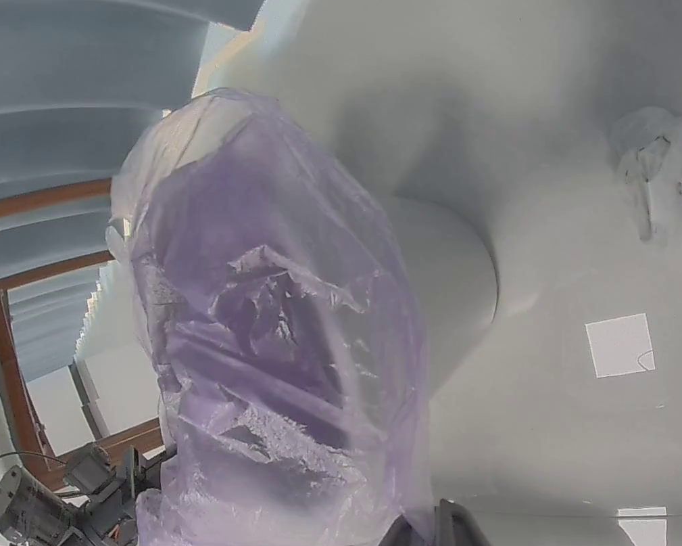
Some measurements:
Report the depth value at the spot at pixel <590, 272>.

25.8 cm

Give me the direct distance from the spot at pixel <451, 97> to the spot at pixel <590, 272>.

21.8 cm

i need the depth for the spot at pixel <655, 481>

21.7 cm

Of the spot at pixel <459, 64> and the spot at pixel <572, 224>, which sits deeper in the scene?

The spot at pixel <459, 64>

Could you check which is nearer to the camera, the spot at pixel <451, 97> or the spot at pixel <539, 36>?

The spot at pixel <539, 36>

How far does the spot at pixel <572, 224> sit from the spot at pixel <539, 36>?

17.8 cm

